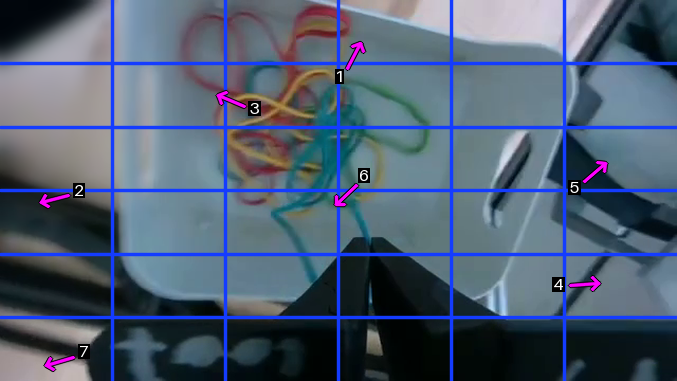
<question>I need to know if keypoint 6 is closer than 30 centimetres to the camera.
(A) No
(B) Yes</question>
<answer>B</answer>
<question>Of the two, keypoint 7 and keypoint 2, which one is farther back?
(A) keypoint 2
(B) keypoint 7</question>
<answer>B</answer>
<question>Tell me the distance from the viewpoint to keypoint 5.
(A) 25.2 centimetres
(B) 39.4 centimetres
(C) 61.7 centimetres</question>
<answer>C</answer>
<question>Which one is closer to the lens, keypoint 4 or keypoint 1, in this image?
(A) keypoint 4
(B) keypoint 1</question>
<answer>B</answer>
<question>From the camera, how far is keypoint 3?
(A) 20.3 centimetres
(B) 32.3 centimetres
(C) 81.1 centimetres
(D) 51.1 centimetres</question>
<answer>A</answer>
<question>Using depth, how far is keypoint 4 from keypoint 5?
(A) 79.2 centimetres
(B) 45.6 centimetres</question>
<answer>A</answer>
